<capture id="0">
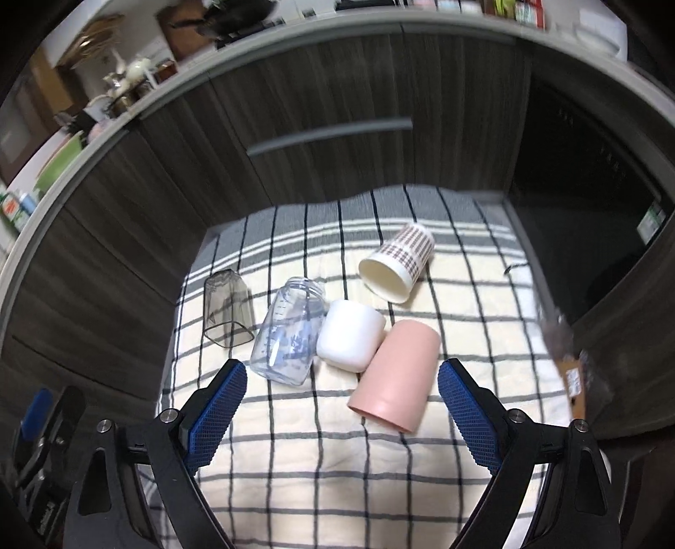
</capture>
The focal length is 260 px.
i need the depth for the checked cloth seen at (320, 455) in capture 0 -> 10.1in.
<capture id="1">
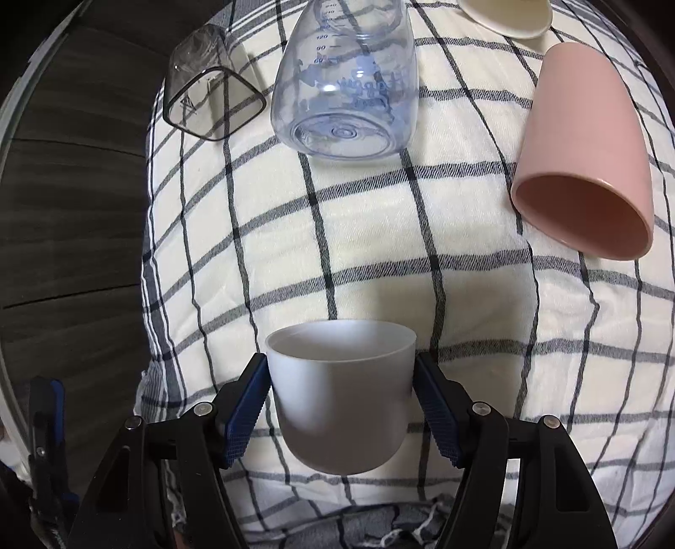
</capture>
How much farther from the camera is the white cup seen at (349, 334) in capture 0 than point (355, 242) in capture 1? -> 4.7in.
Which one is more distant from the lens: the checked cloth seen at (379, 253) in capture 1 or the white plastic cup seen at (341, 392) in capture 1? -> The checked cloth.
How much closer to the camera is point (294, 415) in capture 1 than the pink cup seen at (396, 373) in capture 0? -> 5.5in.
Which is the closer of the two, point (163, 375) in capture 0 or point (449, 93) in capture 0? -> Point (449, 93) in capture 0.
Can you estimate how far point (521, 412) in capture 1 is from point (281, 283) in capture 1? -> 7.0in.
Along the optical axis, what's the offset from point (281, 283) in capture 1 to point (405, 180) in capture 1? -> -1.2in.
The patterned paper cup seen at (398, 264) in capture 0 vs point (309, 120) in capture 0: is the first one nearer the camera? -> Yes.
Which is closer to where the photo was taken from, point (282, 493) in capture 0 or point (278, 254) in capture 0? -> Point (282, 493) in capture 0.
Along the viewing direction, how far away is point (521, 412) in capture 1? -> 4.8in.
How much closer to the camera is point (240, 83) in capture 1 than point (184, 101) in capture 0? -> 17.0in.
